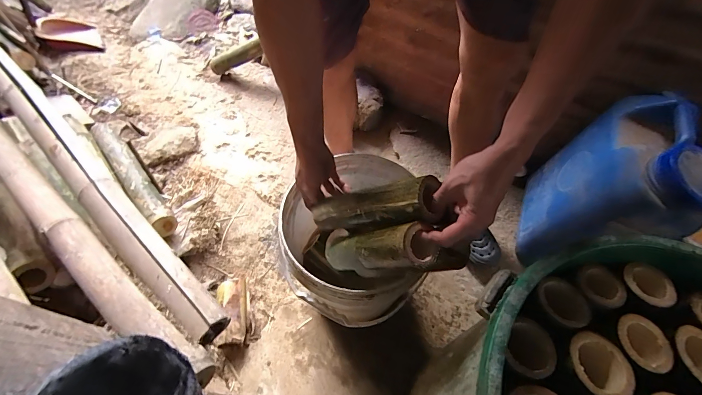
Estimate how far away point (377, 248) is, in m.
0.47
